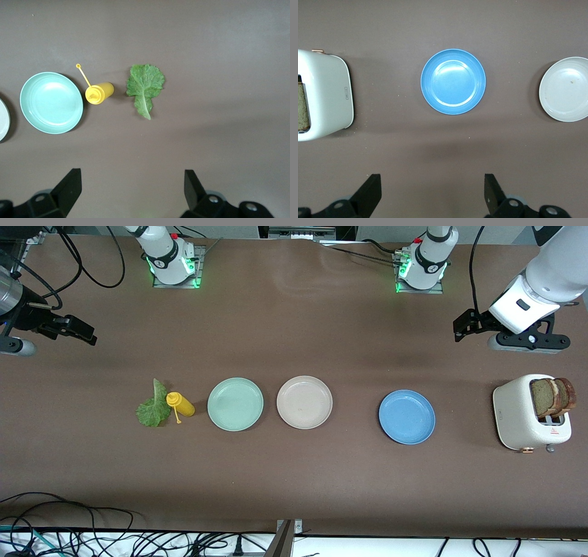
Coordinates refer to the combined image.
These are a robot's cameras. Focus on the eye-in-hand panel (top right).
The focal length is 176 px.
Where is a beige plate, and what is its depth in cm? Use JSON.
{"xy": [565, 89], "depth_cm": 54.2}
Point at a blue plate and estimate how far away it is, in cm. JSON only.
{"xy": [453, 81], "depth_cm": 55.1}
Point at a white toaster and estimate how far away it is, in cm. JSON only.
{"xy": [325, 99], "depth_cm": 43.6}
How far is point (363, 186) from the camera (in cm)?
12.6
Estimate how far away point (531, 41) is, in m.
0.534
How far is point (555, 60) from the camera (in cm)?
54.0
